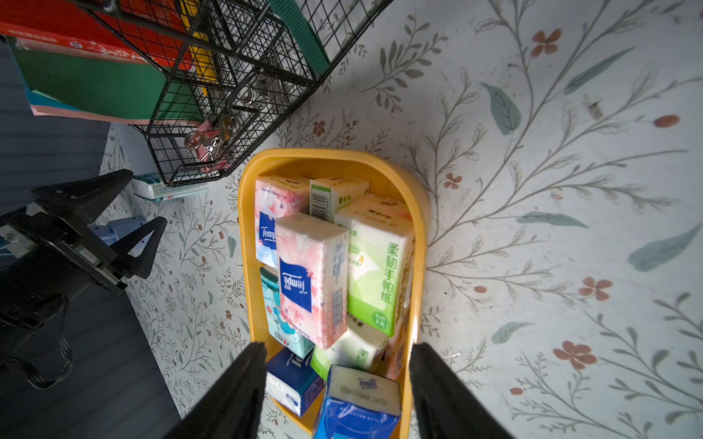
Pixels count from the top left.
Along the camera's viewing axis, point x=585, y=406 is 17.1 cm out.
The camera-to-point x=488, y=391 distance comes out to 20.5 cm.
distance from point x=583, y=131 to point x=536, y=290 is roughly 10.0 cm
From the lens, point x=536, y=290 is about 17.3 cm away.
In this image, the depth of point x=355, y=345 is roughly 18.8 cm.
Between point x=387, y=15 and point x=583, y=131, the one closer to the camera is point x=583, y=131.
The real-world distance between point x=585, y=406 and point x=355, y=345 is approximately 16.3 cm.
